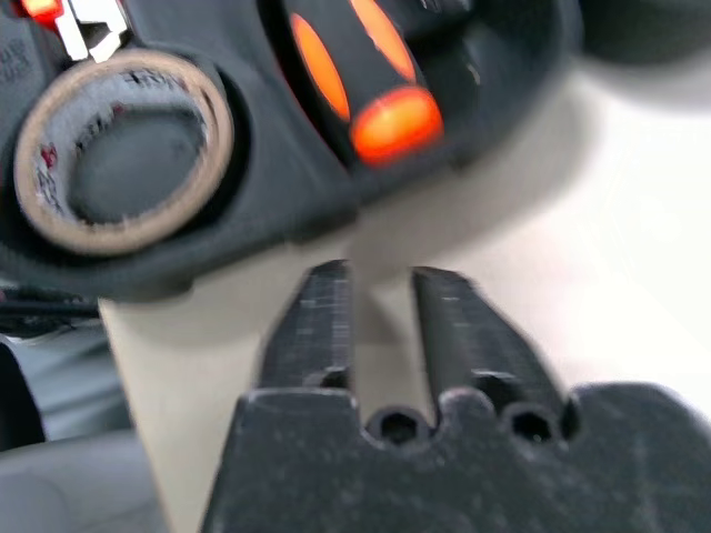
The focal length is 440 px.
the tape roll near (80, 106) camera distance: 11.2 centimeters
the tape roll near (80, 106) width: 5.3 centimeters
